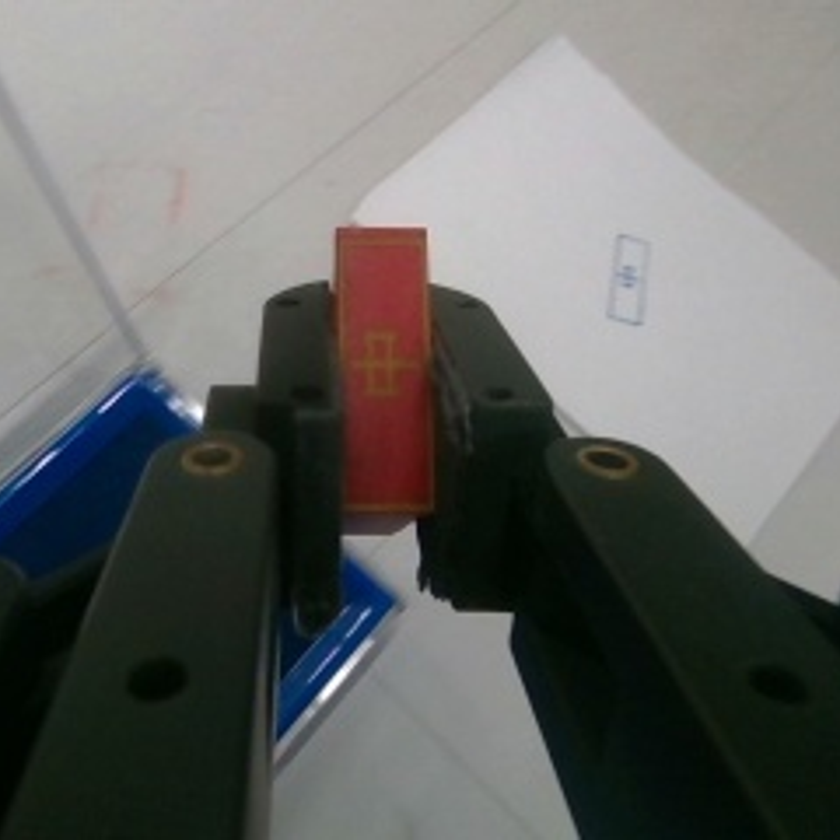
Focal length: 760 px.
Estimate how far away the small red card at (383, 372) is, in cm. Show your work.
Actual size: about 3.8 cm
Edge pixels: (383, 229), (383, 512)
Apparent size = 512 - 229 = 283 px
Distance from the camera = focal length * actual size / apparent size = 760 * 3.8 / 283 = 10.2 cm
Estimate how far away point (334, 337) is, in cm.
10.2
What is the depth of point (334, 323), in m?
0.103
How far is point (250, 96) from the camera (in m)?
0.235
